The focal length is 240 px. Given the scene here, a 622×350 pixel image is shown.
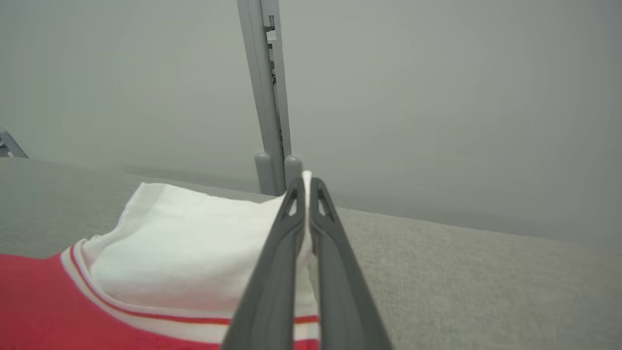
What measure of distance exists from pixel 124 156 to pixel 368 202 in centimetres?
67.2

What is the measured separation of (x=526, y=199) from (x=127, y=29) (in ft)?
2.666

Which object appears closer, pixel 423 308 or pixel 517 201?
pixel 423 308

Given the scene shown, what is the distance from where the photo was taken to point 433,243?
205mm

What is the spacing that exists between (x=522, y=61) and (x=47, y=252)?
57.9 centimetres

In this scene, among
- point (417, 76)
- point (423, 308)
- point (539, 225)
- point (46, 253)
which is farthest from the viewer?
point (539, 225)

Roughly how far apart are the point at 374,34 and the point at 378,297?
0.347 metres

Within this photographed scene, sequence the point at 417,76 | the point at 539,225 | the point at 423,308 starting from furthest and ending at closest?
the point at 539,225, the point at 417,76, the point at 423,308

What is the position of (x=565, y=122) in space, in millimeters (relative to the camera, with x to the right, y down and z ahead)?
(388, -76, 340)

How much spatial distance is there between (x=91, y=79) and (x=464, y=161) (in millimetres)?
804

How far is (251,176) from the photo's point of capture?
22.78 inches

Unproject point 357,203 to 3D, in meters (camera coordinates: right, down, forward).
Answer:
(0.111, 0.074, 0.557)

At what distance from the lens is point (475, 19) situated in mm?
305

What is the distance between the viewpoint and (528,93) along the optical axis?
334 millimetres

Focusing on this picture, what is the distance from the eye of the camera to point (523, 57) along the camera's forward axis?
1.026 ft

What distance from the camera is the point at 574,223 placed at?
42.7 centimetres

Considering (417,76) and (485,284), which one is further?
(417,76)

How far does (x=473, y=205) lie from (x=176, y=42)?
0.648 m

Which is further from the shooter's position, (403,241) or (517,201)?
(517,201)

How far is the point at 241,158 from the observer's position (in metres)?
0.552

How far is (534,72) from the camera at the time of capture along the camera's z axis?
31.8cm

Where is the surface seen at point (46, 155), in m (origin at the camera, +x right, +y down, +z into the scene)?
(-0.898, -0.057, 0.764)

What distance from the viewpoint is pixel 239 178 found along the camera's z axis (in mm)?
594
